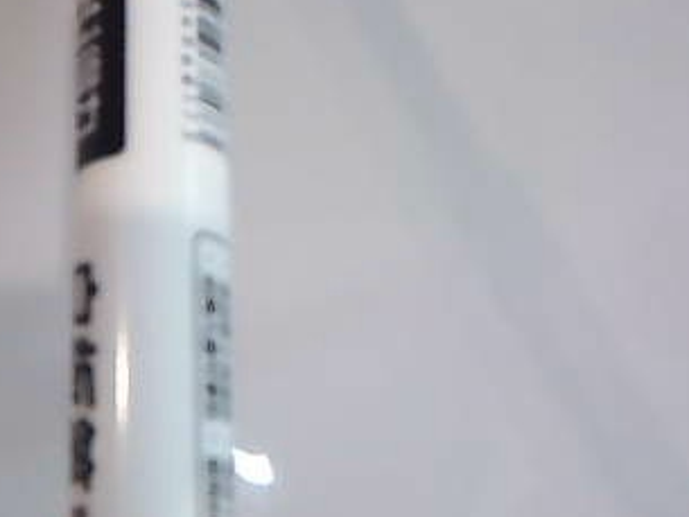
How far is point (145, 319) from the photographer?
94 mm

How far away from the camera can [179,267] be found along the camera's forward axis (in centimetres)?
9.8

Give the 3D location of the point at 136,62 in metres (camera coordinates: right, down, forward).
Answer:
(-0.021, -0.020, 0.104)

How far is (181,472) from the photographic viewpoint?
9.0 cm

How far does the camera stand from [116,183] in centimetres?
9.9

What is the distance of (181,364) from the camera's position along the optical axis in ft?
0.31

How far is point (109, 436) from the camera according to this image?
3.53 inches

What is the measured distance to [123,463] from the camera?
89 millimetres

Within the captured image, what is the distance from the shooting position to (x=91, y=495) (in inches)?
3.50

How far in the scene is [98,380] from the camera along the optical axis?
92 mm
